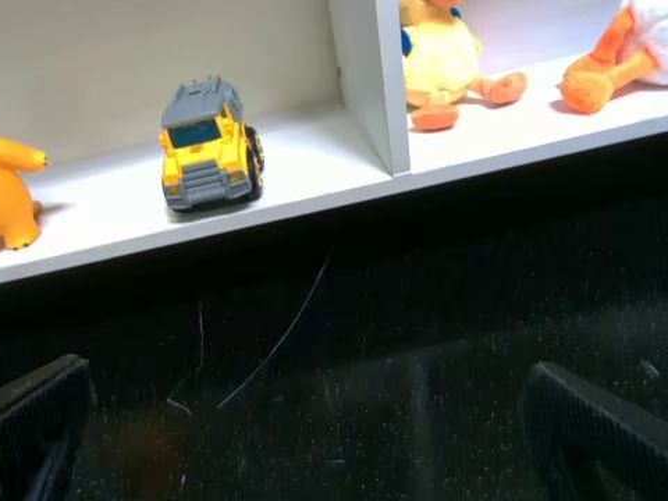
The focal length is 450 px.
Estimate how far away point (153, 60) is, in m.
0.42
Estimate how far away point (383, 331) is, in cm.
31.2
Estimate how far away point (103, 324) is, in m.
0.39
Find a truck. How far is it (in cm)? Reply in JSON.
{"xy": [209, 146], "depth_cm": 28.8}
